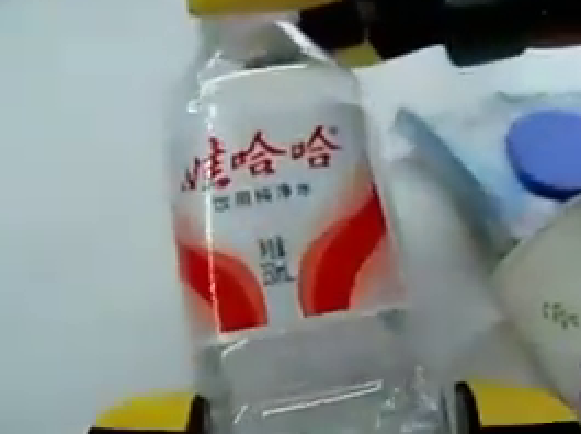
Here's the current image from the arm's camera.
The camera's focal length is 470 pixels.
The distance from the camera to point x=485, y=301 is 17.8 centimeters.
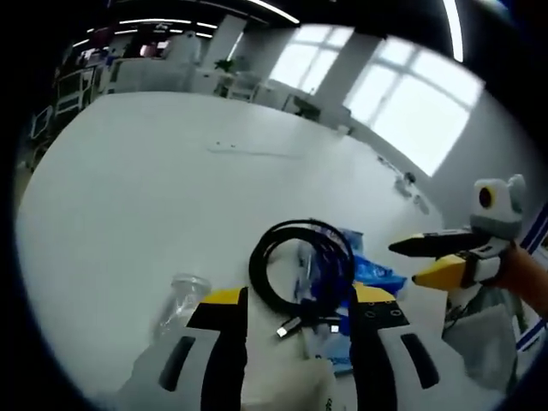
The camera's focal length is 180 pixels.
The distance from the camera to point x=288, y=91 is 293.1 centimeters.
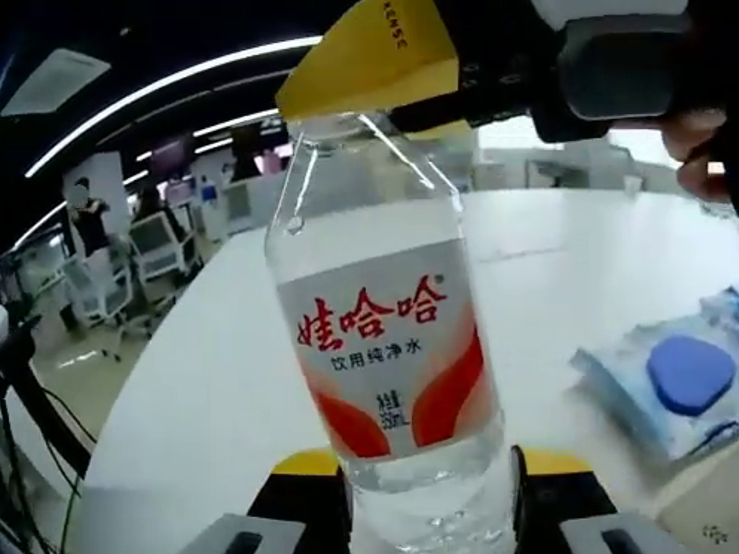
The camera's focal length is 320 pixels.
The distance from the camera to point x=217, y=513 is 12.8 centimeters.
